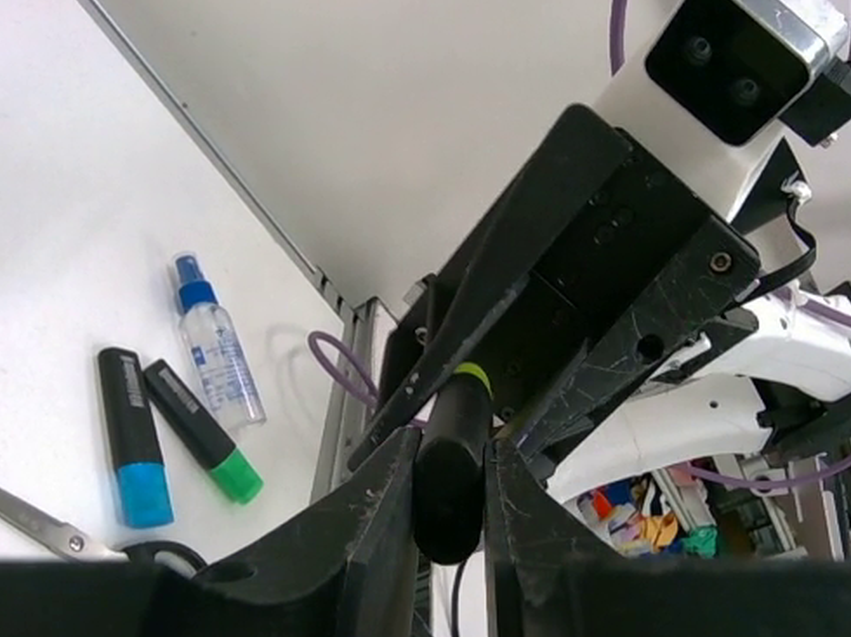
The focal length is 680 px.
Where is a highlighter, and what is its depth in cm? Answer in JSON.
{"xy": [132, 439], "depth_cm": 36.4}
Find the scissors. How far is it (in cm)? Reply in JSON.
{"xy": [56, 535], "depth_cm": 31.3}
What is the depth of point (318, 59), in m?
0.646
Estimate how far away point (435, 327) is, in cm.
20.8
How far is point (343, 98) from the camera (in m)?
0.671
